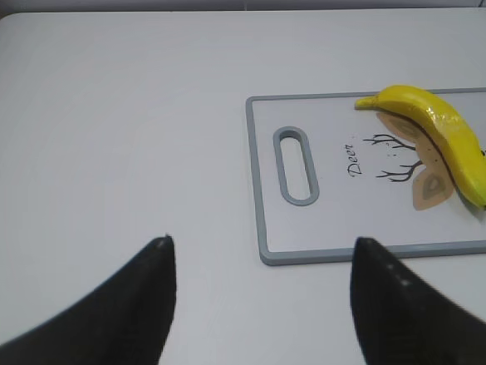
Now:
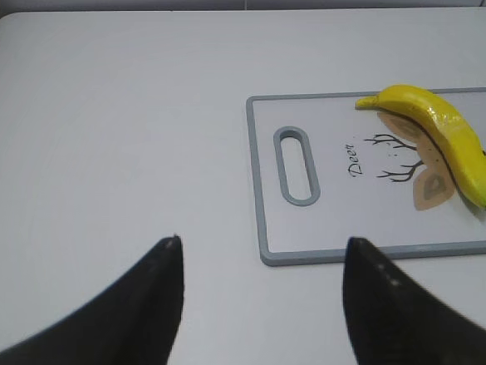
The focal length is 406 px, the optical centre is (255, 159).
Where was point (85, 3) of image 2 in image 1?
[85, 4]
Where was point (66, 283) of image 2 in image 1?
[66, 283]
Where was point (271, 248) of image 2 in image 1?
[270, 247]
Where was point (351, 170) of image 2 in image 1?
[350, 169]
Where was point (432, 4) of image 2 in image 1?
[431, 5]
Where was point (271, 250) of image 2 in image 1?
[270, 250]
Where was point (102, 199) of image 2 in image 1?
[102, 199]
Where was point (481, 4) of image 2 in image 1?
[480, 4]
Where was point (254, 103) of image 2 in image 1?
[254, 103]
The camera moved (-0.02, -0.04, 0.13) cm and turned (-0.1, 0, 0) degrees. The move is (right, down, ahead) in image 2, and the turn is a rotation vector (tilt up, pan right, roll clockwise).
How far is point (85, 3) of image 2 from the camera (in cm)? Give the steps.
Same point in image 1: (85, 4)
Lens distortion: small
Corrected for the turn = (85, 4) rotated by (0.1, 0, 0) degrees = (85, 3)
Disparity in x = 85 − 85 = 0 px, too small to triangulate
Depth ≈ 66.0 cm
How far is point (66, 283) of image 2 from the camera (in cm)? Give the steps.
Same point in image 1: (66, 283)
Lens distortion: small
Corrected for the turn = (66, 283) rotated by (0.1, 0, 0) degrees = (66, 282)
Disparity in y = 282 − 283 = -1 px, too small to triangulate
Depth ≈ 36.2 cm
